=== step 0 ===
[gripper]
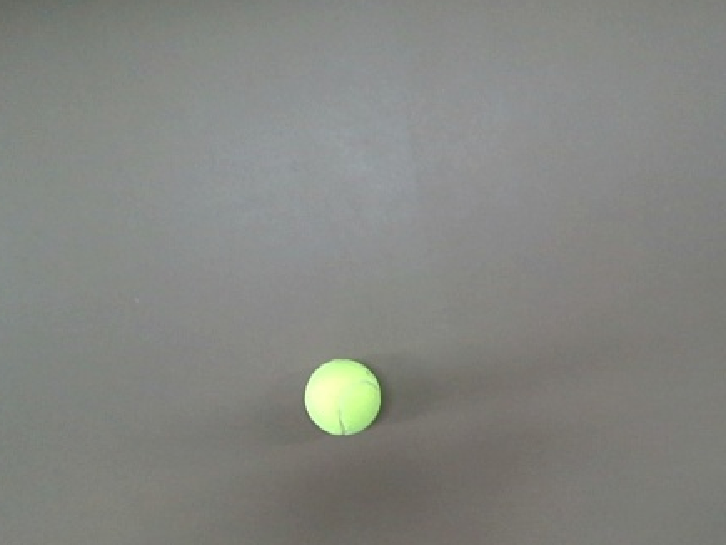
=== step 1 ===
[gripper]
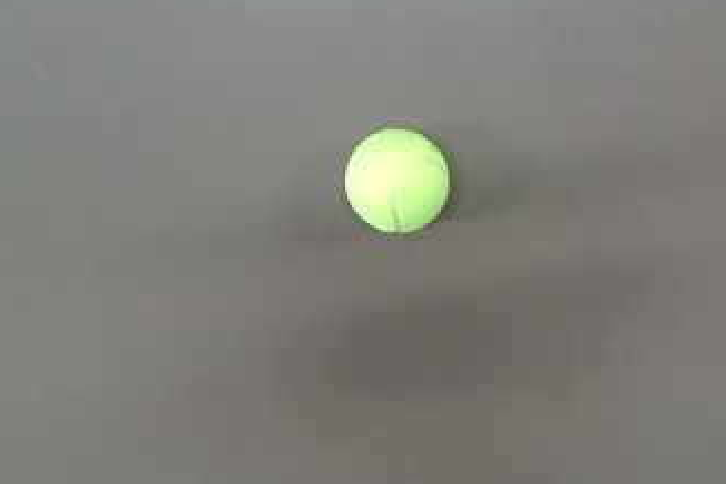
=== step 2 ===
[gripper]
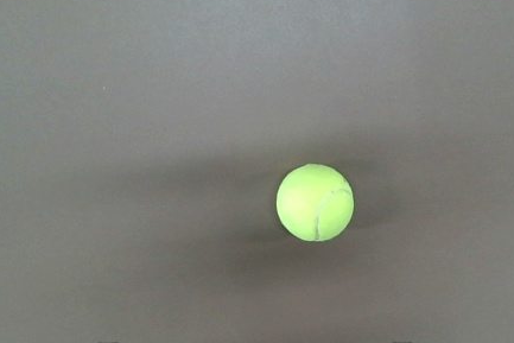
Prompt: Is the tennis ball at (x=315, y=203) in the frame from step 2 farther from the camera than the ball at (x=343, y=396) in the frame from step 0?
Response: No

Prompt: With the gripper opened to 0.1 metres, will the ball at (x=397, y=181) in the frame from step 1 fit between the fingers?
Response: Yes

